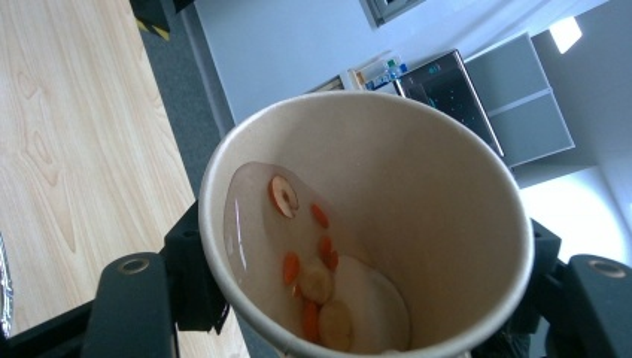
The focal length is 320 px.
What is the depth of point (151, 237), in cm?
41.0
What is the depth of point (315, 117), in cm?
9.7
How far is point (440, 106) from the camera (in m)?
1.69
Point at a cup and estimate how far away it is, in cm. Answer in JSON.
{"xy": [416, 179], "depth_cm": 10.2}
